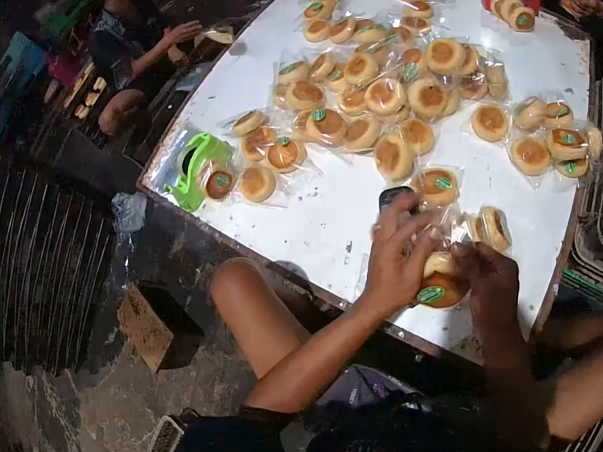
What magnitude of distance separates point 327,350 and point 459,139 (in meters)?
0.542

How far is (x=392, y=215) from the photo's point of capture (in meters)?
0.365

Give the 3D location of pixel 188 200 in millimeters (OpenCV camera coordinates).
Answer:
(-298, -70, 767)

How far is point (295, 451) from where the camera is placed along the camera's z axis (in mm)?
405

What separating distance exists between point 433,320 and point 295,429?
32.9cm

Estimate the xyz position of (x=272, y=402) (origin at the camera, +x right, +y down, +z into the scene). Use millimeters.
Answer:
(-46, 224, 348)

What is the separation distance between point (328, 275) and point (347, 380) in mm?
252

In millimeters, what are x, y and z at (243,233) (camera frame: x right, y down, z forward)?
(-138, 15, 725)

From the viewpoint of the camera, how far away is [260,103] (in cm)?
79.5

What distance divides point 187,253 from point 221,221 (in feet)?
1.308

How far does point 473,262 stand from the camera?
0.306 metres

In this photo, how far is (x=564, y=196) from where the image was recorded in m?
0.475

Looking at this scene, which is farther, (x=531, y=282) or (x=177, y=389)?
(x=177, y=389)

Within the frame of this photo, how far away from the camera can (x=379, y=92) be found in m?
0.618

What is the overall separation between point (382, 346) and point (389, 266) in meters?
0.263

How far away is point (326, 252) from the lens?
25.80 inches

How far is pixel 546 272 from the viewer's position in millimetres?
465

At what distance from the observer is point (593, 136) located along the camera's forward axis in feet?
1.323

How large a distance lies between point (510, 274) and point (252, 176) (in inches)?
22.99
